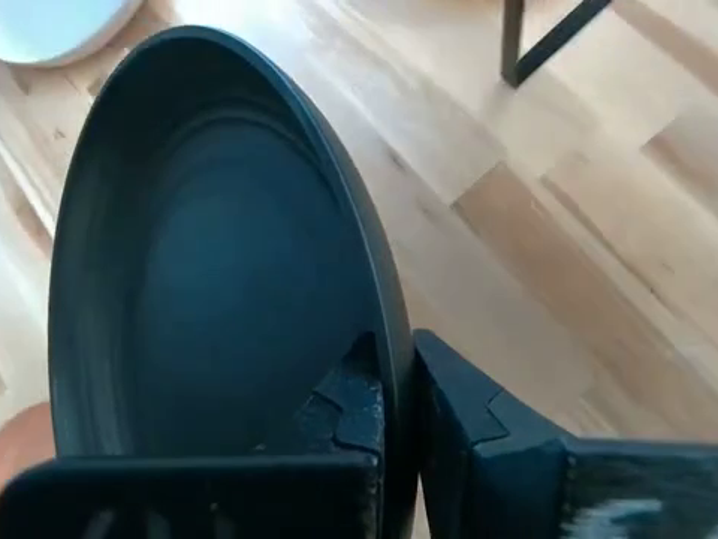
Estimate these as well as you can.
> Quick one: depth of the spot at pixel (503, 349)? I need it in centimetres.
26.1
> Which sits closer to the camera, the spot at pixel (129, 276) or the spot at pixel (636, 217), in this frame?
spot at pixel (129, 276)
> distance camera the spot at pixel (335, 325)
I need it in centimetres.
12.4
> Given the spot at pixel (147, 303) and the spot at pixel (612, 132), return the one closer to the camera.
spot at pixel (147, 303)
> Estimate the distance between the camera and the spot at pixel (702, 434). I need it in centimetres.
23.4
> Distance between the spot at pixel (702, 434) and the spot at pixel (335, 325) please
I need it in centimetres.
21.4
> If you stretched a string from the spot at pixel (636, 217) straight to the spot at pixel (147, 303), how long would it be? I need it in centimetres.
23.8
